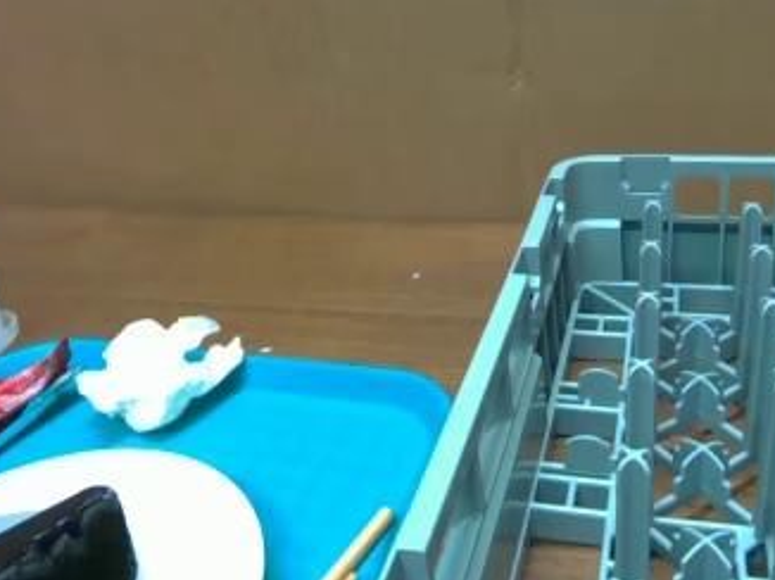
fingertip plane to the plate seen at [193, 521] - 0.178 m
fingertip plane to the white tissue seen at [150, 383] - 0.267 m
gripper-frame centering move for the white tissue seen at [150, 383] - 0.184 m to the left, 0.163 m down
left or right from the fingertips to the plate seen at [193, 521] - Left
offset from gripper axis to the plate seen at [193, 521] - 0.130 m to the left, 0.171 m down
